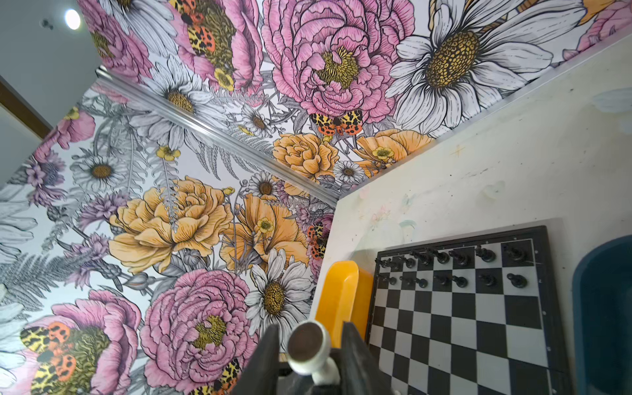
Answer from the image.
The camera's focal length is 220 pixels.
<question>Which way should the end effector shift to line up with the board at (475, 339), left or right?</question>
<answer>Right</answer>
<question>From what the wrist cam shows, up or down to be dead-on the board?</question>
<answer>Down</answer>
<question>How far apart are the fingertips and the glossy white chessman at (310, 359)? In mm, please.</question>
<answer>16 mm</answer>
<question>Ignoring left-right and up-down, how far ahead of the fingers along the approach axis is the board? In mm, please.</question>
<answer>136 mm</answer>
